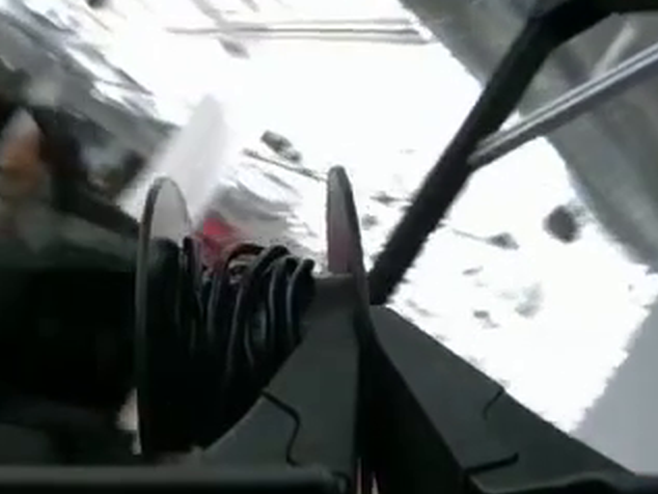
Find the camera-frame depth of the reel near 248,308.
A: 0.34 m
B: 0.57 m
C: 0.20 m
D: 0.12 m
D
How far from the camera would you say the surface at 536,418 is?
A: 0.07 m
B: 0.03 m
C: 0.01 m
A
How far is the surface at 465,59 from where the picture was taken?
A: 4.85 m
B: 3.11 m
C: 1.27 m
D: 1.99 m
B
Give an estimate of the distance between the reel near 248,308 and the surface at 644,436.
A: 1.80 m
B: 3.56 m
B
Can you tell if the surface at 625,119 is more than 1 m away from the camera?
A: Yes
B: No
A
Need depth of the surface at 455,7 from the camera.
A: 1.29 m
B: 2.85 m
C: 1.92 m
B
